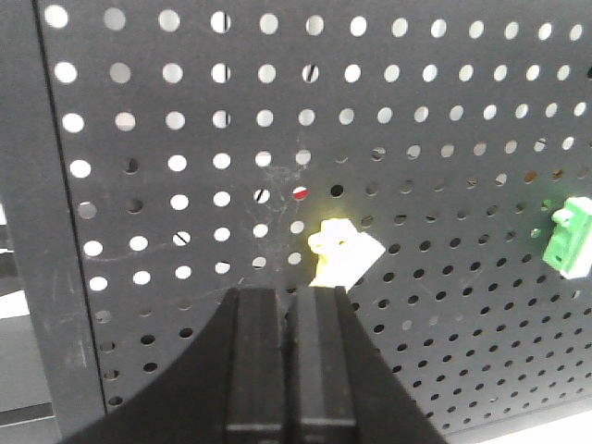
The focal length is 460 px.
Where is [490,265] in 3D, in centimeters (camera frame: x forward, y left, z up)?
(24.0, -10.8, -3.4)

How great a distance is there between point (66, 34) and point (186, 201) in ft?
0.226

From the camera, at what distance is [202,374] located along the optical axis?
0.248ft

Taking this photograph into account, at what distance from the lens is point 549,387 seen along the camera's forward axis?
0.318m

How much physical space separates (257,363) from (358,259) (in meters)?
0.117

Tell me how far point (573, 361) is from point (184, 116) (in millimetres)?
308

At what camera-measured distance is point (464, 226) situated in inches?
8.70

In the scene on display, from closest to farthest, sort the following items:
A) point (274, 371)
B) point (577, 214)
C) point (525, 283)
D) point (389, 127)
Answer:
point (274, 371)
point (389, 127)
point (577, 214)
point (525, 283)

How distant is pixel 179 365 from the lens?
0.078 meters

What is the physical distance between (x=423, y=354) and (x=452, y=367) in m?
0.029

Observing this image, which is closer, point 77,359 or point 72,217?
point 72,217

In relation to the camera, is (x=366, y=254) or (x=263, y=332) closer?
(x=263, y=332)

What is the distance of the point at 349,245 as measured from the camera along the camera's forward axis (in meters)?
0.190

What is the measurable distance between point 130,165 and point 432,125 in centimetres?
12.1

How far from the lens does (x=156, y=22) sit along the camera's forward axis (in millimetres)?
148

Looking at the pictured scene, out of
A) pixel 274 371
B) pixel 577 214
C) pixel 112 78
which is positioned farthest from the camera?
pixel 577 214

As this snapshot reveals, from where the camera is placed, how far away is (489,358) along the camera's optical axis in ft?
0.916

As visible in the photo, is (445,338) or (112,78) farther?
(445,338)

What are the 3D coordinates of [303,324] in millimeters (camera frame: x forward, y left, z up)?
(93, -4, -25)

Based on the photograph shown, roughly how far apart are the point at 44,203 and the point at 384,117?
13.1 centimetres

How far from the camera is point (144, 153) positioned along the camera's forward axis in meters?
0.164

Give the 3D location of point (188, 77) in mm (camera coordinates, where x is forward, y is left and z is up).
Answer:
(157, 33, 43)

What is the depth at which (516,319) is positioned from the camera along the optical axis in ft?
0.887
